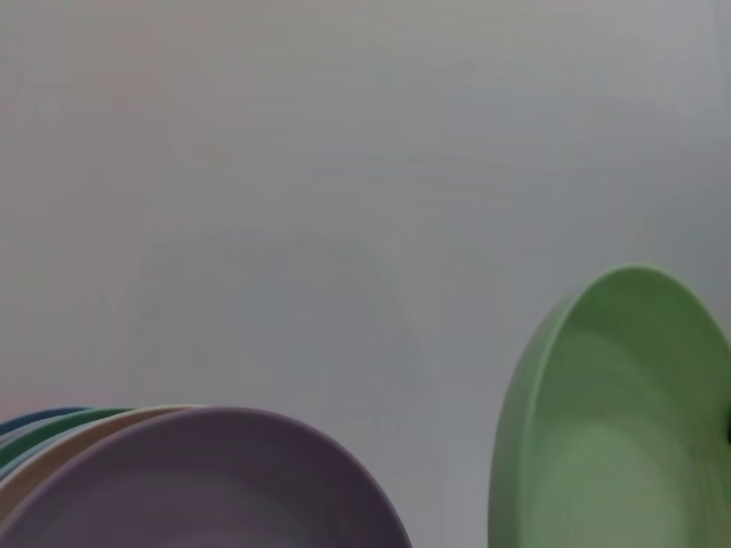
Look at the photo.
* **camera range to the lilac plate at (205, 478):** 11.6 inches
* **camera range to point (613, 429):** 14.5 inches
* **point (415, 244) range from camera:** 24.3 inches
* **deeper of point (434, 59) and point (143, 242):** Point (434, 59)
* **depth to point (101, 81):** 19.6 inches
* **viewer distance to point (128, 122):** 19.9 inches
* **distance from camera to point (369, 457):** 22.1 inches
